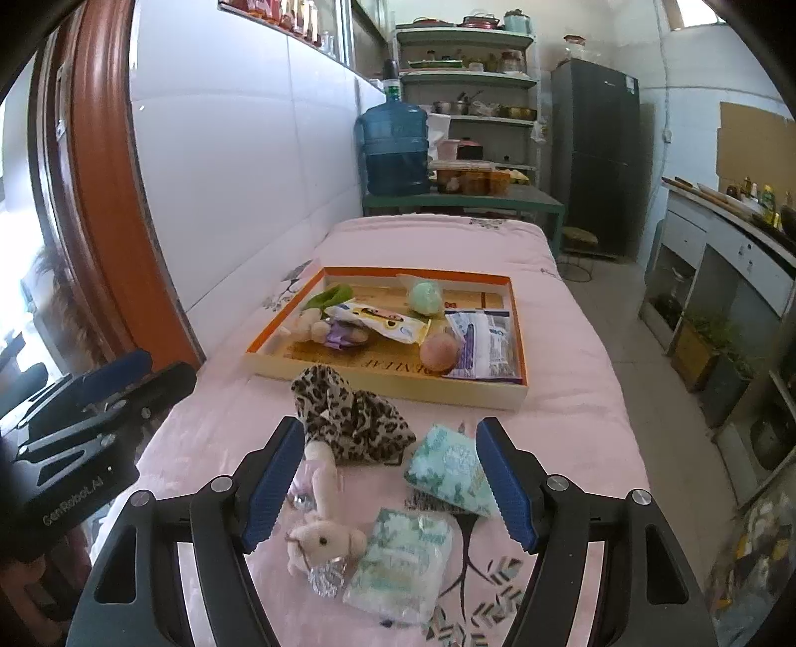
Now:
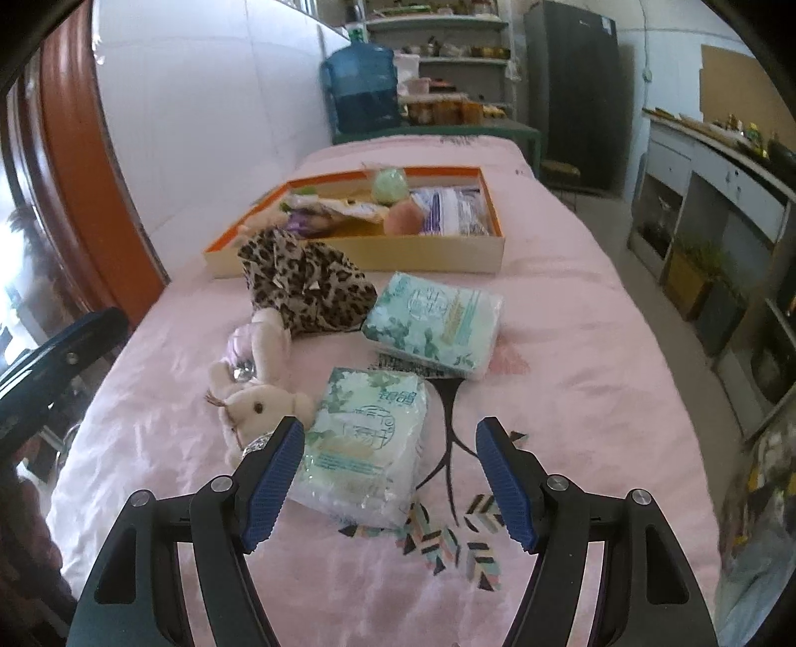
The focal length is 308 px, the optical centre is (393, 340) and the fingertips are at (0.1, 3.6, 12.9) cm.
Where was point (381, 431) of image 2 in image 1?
[418, 564]
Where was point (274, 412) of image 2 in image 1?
[335, 544]
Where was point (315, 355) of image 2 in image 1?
[360, 485]
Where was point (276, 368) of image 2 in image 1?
[333, 504]
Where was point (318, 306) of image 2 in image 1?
[365, 446]
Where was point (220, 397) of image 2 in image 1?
[289, 531]
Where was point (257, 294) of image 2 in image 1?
[309, 426]
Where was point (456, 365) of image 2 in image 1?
[477, 511]
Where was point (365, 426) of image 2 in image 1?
[406, 560]
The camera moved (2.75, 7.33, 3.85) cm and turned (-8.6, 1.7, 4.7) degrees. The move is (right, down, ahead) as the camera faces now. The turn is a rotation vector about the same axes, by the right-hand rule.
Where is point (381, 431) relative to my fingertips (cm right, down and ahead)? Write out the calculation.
Same point in image 1: (418, 564)
Lens distortion: too large to triangulate
Depth ≈ 13.8 cm
Right of the camera = (x - centre x) * depth / focal length = (381 - 393) * 13.8 / 308 = -0.5 cm
Down from the camera = (y - centre y) * depth / focal length = (431 - 340) * 13.8 / 308 = 4.1 cm
Offset = (right, down, depth) - fingertips = (-0.5, 4.1, 13.8) - (0.1, 3.6, 12.9) = (-0.6, 0.5, 0.9) cm
Would the fingertips close on that exact spot? maybe
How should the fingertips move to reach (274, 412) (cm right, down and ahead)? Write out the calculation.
Same point in image 1: (335, 544)
Lens distortion: too large to triangulate
Depth ≈ 14.4 cm
Right of the camera ≈ -6.0 cm
Down from the camera ≈ 3.6 cm
Offset = (right, down, depth) - fingertips = (-6.0, 3.6, 14.4) - (0.1, 3.6, 12.9) = (-6.1, 0.0, 1.5) cm
Would the fingertips close on that exact spot? no
